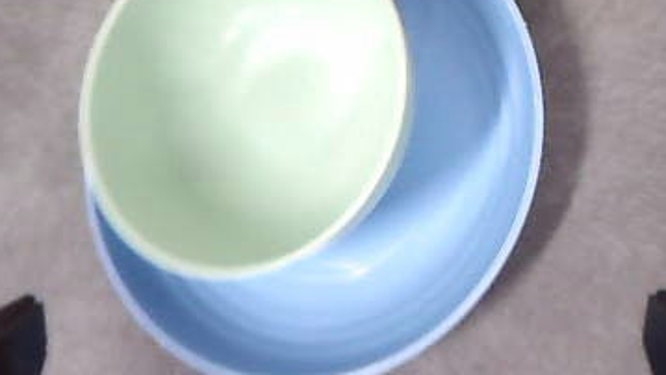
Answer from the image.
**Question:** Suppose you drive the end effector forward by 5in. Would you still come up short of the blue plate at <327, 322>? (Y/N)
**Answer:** Y

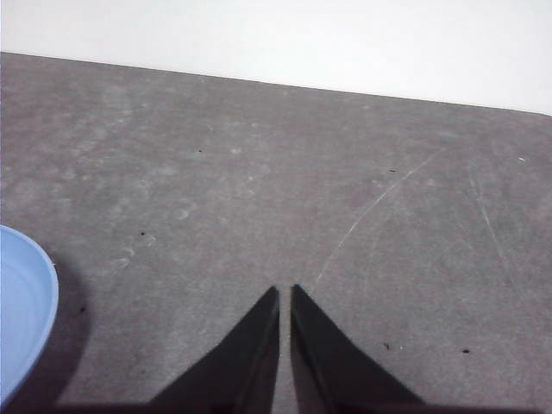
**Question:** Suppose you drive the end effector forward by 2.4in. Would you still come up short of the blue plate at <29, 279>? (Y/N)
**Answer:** Y

